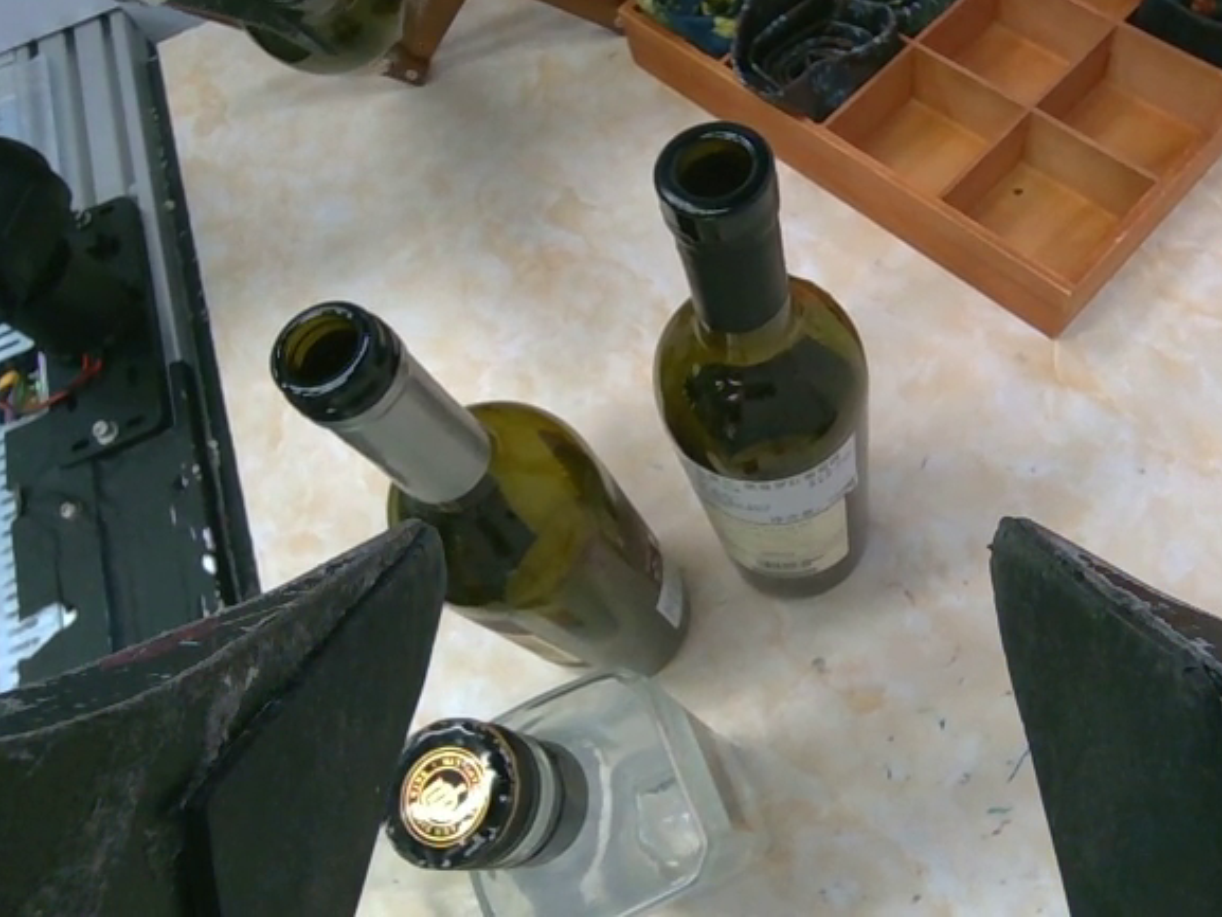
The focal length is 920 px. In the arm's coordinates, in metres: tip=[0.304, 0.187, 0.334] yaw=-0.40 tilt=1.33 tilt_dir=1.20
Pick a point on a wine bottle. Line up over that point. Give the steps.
Wine bottle: pixel (763, 354)
Where the gripper would land: (793, 757)
Error right in the image ≈ 0.001 m
Error up in the image ≈ 0.094 m
Image right, in the arm's axes = (cos(yaw), sin(yaw)) = (cos(-0.40), sin(-0.40)) = (0.921, -0.389)
Image up, in the arm's axes = (-sin(yaw), cos(yaw)) = (0.389, 0.921)
Move = error right × image right + error up × image up = 0.001 × (0.921, -0.389) + 0.094 × (0.389, 0.921) = (0.037, 0.086) m
Goal = tip + move = (0.304, 0.187) + (0.037, 0.086) = (0.341, 0.273) m
Length of the move = √(0.037² + 0.086²) = 0.094 m
Lined up already (within 0.02 m)? 0.094 ≥ 0.02, so no
